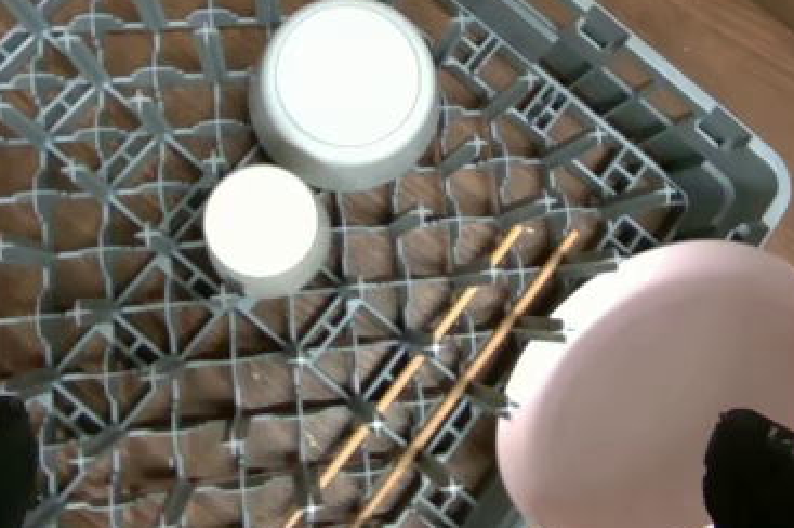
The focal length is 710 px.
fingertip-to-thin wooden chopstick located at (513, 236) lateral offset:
9.4 cm right
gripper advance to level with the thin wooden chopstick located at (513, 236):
33.9 cm
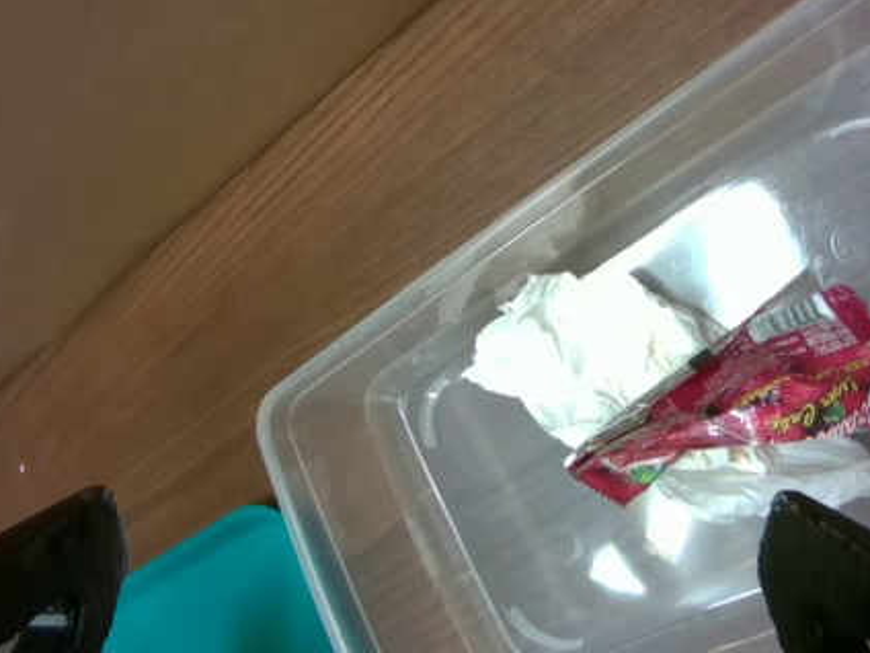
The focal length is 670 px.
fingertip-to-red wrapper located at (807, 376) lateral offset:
13.7 cm right
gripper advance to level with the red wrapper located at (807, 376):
14.0 cm
